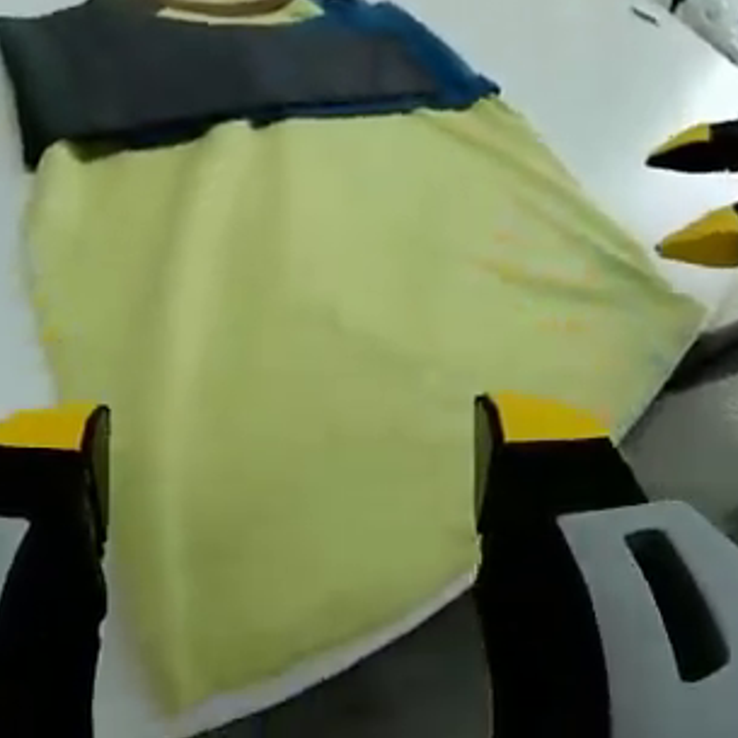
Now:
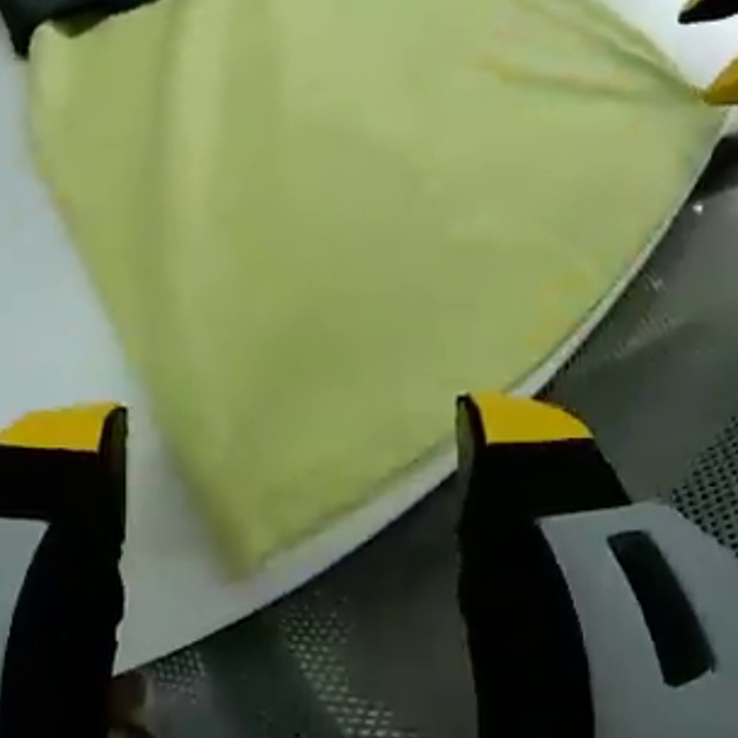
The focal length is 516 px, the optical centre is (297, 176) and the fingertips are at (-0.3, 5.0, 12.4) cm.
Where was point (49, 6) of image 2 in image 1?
[71, 127]
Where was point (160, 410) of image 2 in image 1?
[121, 551]
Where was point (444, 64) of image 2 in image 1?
[437, 258]
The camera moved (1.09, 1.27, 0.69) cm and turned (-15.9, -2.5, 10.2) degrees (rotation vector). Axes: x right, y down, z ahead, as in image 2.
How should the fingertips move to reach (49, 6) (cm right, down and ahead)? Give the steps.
In image 1: (71, 127)
Lens distortion: too large to triangulate
Depth ≈ 21.7 cm
Right of the camera ≈ -11.9 cm
Down from the camera ≈ -8.2 cm
Offset = (right, down, depth) - fingertips = (-11.9, -8.2, 21.7) - (-0.3, 5.0, 12.4) = (-11.6, -13.2, 9.3) cm
If I closed now, would that point be between the fingertips? no
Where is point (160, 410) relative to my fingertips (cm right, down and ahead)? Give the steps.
In image 1: (121, 551)
Lens distortion: too large to triangulate
Depth ≈ 14.3 cm
Right of the camera ≈ -4.2 cm
Down from the camera ≈ 7.2 cm
Offset = (right, down, depth) - fingertips = (-4.2, 7.2, 14.3) - (-0.3, 5.0, 12.4) = (-3.9, 2.2, 1.9) cm
If I closed now, would that point be between the fingertips? no
